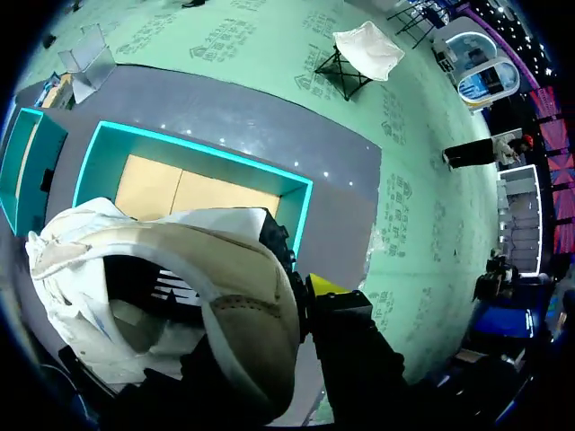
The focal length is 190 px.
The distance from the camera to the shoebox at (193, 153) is 0.23 m.
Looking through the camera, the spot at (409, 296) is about 1.61 m away.
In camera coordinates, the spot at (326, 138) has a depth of 1.37 m.
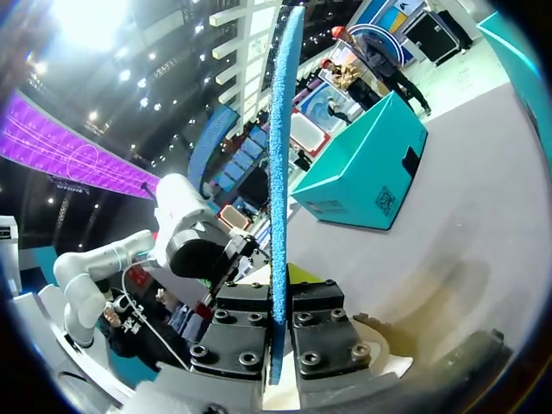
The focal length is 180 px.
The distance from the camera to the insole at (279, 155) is 0.07 m.
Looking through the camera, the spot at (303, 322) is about 0.06 m away.
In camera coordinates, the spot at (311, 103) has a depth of 7.67 m.
